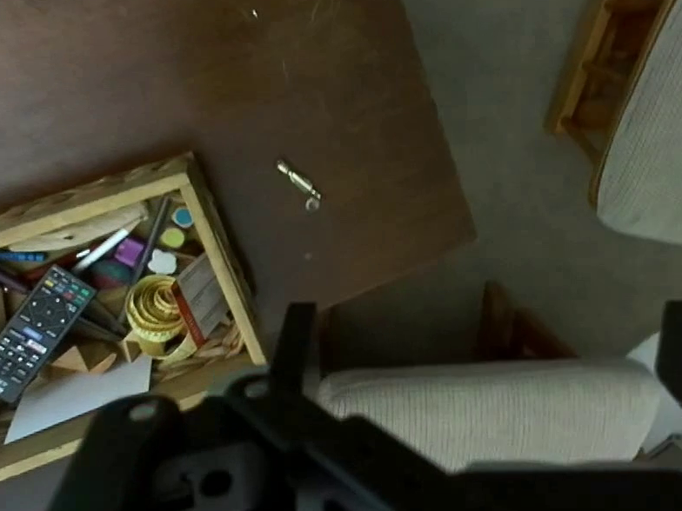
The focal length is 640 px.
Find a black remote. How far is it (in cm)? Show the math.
Pixel: (29, 332)
Edges: (10, 320), (55, 354)
Size in pixels = √((55 - 10)² + (354 - 320)²) = 56 px
Actual size ≈ 5.1 cm
Depth = focal length × actual size / size in pixels = 640 × 5.1 / 56 = 58.3 cm
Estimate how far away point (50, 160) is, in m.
0.57
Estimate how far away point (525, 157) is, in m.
1.27
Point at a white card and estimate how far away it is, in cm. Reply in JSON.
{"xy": [77, 399], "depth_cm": 59.5}
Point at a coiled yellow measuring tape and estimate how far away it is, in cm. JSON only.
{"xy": [152, 306], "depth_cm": 61.7}
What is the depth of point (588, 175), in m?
1.30
